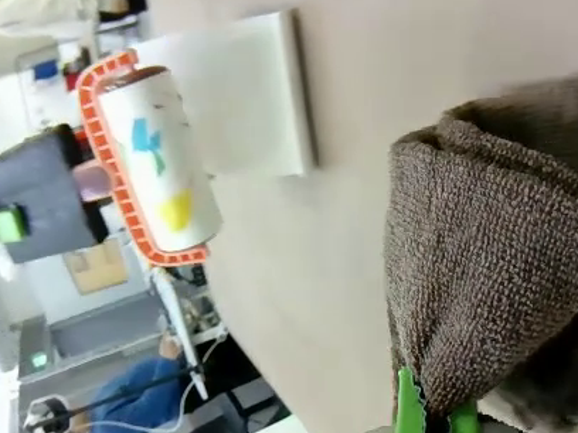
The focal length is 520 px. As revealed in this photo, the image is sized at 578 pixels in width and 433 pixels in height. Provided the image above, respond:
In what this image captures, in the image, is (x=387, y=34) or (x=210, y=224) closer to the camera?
(x=387, y=34)

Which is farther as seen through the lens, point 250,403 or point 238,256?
point 250,403

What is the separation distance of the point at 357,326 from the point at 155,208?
16.0 centimetres

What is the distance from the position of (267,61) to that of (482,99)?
168 millimetres

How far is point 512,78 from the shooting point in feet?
0.555

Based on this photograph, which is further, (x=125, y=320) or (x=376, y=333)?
(x=125, y=320)

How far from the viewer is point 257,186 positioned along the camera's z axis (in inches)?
18.28

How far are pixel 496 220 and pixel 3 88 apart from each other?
19.510 ft

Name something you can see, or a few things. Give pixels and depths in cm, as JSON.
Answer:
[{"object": "cloth", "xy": [499, 261], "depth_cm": 11.4}]

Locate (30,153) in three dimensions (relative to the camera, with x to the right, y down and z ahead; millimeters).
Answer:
(-164, -41, 300)

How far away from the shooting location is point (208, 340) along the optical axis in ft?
7.486

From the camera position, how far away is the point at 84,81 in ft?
0.880

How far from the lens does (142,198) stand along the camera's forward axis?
283mm

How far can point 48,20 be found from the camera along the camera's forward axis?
189.5 centimetres

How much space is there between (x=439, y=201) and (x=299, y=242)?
281 millimetres

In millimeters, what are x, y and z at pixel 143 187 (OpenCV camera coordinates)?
(-80, -17, 278)

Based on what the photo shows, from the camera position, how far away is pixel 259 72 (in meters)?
0.318

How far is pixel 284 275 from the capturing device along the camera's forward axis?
0.463 metres
